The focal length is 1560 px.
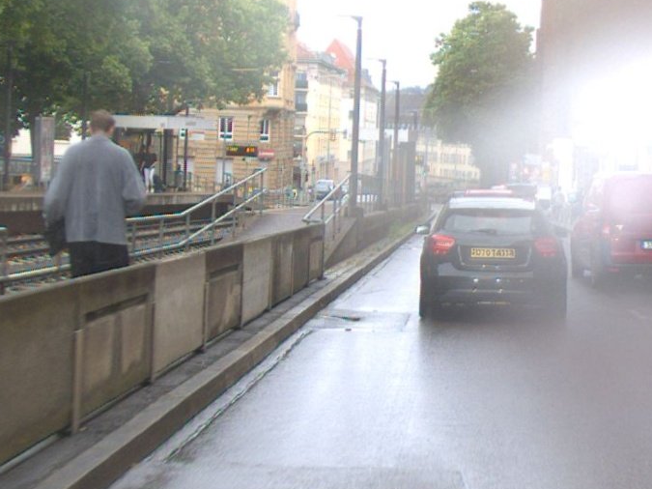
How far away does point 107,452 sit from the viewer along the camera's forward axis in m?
8.76

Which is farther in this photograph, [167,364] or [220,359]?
[220,359]

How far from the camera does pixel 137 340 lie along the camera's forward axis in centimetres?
1013

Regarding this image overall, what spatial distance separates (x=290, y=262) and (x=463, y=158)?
2396 mm

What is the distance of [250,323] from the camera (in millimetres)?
15449

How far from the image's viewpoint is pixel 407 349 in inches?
607

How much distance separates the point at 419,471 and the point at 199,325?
3799mm

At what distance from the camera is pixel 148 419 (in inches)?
387

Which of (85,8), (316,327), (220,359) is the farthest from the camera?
(85,8)

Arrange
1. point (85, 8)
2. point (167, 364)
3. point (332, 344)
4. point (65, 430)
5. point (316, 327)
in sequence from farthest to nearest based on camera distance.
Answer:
point (85, 8) > point (316, 327) > point (332, 344) > point (167, 364) > point (65, 430)

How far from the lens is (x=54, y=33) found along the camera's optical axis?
185ft

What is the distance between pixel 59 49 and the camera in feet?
218

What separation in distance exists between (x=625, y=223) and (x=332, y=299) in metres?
5.94

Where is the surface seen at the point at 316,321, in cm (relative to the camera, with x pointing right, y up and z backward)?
(-10, -84, -1804)

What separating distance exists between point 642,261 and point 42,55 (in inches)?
1831

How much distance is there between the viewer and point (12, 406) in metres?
7.43

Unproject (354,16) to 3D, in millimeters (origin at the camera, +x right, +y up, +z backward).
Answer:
(612, 4597, -33045)

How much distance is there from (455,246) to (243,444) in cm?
823

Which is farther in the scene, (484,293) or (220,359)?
(484,293)

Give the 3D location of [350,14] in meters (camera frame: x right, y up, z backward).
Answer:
(0.52, 4.64, -33.01)

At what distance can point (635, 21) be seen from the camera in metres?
63.3

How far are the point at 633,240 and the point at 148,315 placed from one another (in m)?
14.9

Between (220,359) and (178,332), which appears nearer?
(178,332)
